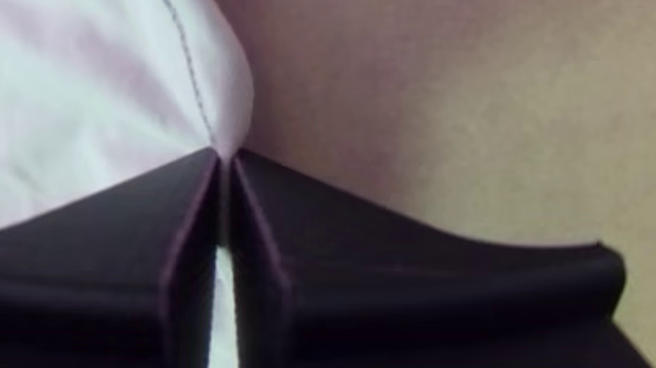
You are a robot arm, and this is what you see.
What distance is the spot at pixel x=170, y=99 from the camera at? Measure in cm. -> Maybe 12.0 cm.
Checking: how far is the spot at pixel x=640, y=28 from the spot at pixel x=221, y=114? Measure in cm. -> roughly 9.1 cm
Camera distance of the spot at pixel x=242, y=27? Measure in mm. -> That's 120 mm.
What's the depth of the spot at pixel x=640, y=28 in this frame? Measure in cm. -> The spot at pixel x=640, y=28 sits about 10.7 cm away.
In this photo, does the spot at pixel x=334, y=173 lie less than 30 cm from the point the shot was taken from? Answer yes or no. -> yes
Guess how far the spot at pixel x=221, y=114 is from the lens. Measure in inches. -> It's roughly 4.2 in from the lens.
